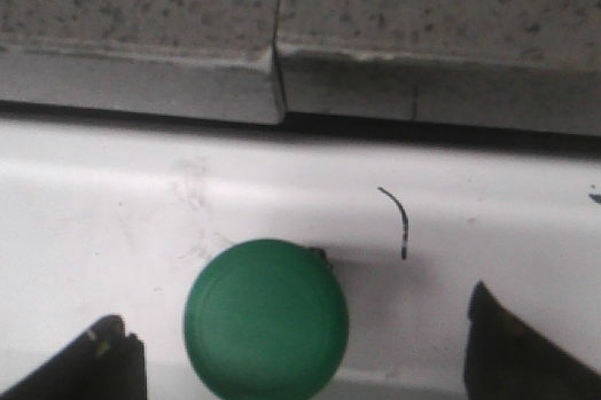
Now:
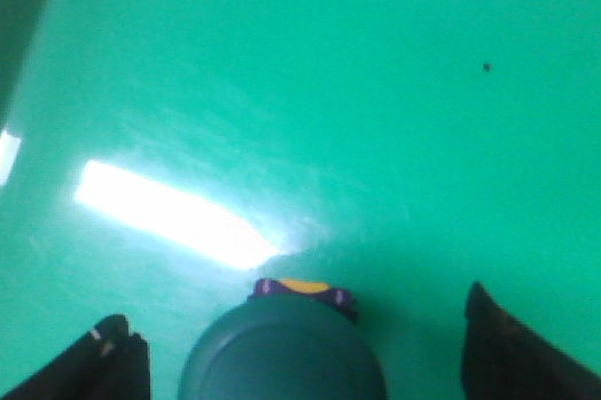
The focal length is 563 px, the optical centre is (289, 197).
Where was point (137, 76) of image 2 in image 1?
out of view
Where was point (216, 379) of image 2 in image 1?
moved
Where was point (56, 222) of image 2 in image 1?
out of view
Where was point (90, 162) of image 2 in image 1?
out of view
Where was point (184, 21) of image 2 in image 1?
out of view
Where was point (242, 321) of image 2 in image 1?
moved
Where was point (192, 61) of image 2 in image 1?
out of view
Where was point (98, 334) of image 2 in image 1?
on the gripper
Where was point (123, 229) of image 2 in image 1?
out of view
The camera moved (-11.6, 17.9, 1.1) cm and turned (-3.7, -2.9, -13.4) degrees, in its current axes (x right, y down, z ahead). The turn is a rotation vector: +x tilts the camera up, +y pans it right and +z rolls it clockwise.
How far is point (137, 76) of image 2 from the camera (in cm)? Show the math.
Match in image 1: out of view, so can't triangulate
Depth ≈ 18.8 cm
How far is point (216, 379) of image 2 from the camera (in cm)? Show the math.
Match in image 1: it moved, so can't triangulate
Depth ≈ 10.2 cm
